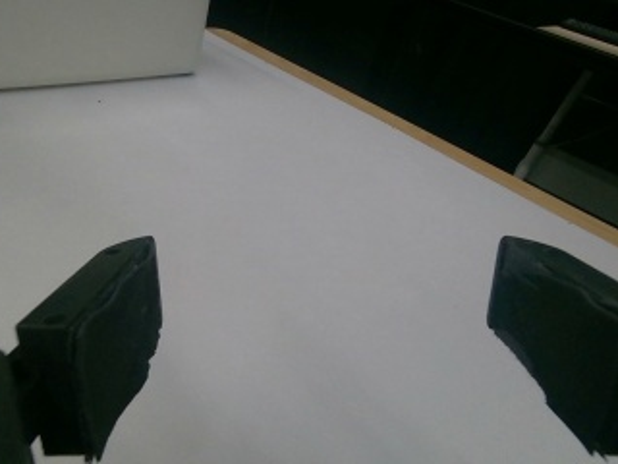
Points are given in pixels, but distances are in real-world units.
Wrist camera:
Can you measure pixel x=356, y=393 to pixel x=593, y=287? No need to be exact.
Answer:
I'd say 0.14 m.
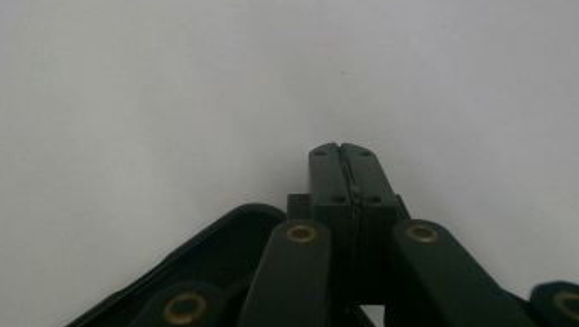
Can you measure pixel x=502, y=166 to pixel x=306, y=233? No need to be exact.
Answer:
I'd say 0.09 m.
